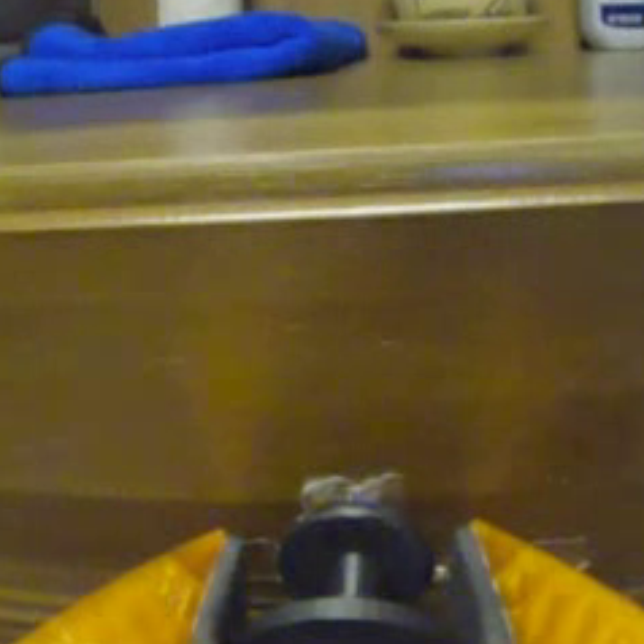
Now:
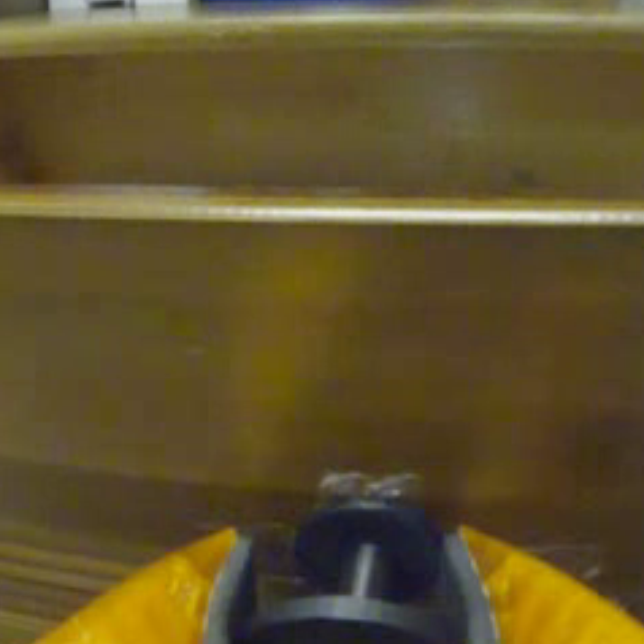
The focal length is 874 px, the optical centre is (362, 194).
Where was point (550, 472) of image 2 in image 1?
moved
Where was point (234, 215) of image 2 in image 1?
moved
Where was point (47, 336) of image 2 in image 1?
moved
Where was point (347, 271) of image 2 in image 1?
moved
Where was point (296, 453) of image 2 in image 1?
moved
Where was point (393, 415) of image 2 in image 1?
moved
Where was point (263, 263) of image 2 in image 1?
moved
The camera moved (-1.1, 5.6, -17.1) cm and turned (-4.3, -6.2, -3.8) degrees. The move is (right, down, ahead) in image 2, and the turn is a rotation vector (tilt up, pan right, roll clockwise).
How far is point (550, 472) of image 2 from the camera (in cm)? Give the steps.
Match in image 1: it moved, so can't triangulate
Estimated depth ≈ 14.1 cm
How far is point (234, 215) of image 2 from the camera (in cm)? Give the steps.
Match in image 1: it moved, so can't triangulate
Estimated depth ≈ 13.2 cm
